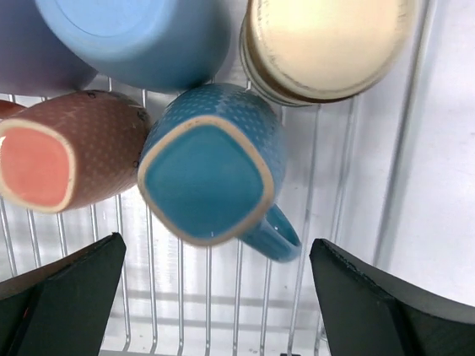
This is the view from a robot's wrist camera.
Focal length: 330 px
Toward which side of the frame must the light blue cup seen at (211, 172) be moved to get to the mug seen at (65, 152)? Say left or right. left
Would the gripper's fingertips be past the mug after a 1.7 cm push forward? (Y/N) N
